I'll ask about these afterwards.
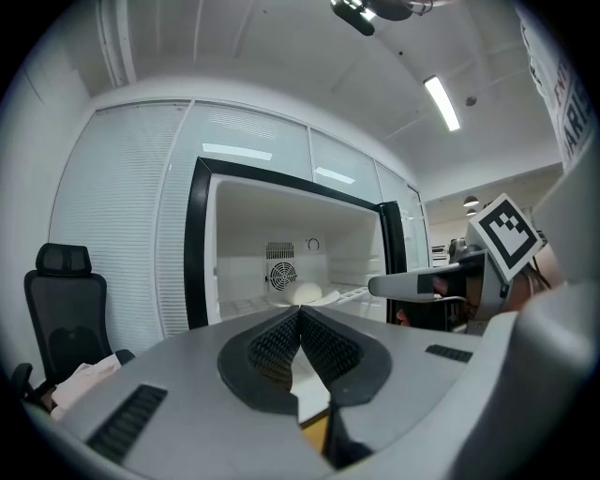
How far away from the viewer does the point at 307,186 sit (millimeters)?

214 millimetres.

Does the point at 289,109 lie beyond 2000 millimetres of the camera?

No.

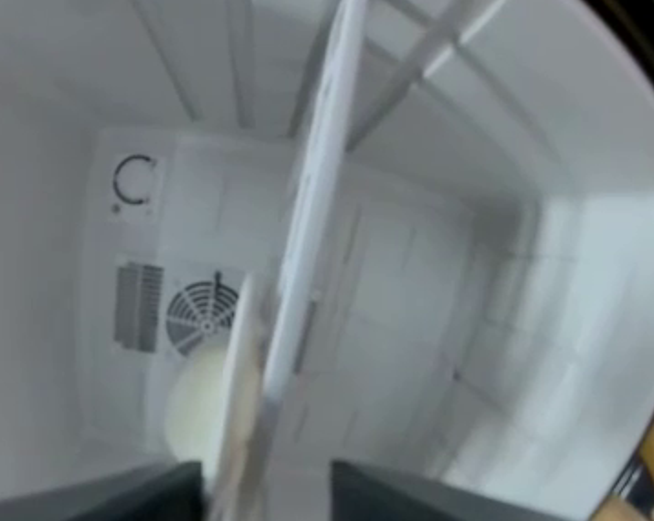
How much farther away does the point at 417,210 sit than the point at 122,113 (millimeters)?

88 millimetres.

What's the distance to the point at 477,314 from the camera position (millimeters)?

256 millimetres.

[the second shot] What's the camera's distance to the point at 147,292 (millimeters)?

214 millimetres.

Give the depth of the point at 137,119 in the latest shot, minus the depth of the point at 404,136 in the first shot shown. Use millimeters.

-1741 millimetres.

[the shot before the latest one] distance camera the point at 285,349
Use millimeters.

82 millimetres.

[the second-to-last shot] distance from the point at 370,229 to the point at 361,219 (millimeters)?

35 millimetres.

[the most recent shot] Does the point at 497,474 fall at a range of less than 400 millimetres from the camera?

Yes.

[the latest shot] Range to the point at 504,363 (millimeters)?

212 millimetres.

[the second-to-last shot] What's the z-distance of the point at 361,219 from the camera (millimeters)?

348 millimetres.

